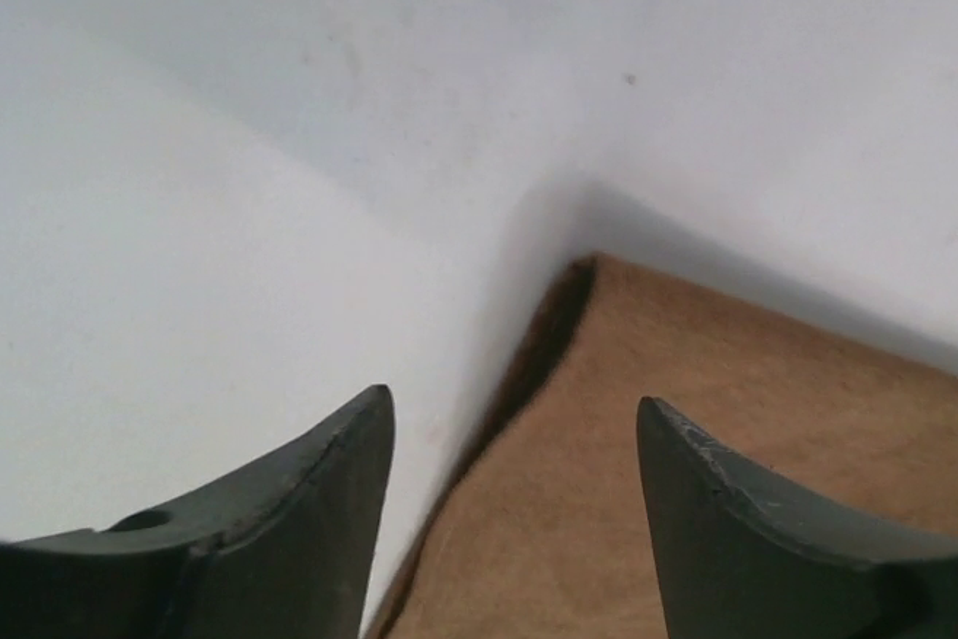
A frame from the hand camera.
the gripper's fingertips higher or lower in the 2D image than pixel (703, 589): higher
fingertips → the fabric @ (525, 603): 6.8 inches
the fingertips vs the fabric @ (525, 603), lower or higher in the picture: higher
